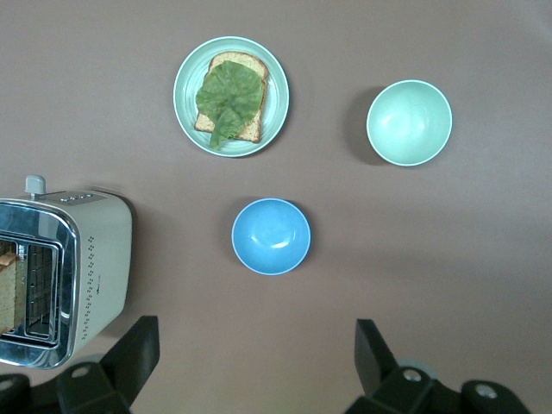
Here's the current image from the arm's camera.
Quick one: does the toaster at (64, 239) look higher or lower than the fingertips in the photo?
In the photo, the toaster at (64, 239) appears higher than the fingertips.

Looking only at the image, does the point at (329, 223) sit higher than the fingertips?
Yes.

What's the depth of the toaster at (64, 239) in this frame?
Close to 0.457m.

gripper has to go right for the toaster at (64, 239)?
No

